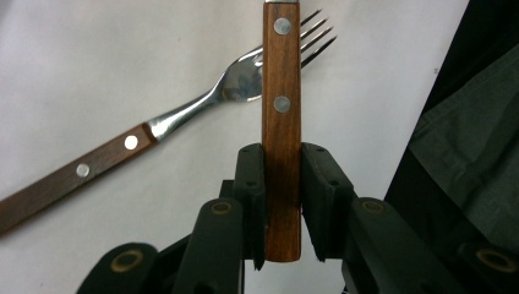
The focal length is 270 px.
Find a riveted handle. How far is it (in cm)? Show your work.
Location: (282, 123)
Edge pixels: (262, 131), (300, 131)
Apparent size = 300 - 262 = 38 px
Actual size ≈ 1.2 cm
Depth = focal length · actual size / apparent size = 270 · 1.2 / 38 = 8.5 cm
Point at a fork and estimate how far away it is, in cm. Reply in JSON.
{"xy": [184, 115], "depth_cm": 14.3}
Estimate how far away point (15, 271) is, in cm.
13.5
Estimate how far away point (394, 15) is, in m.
0.156
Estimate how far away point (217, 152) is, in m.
0.146
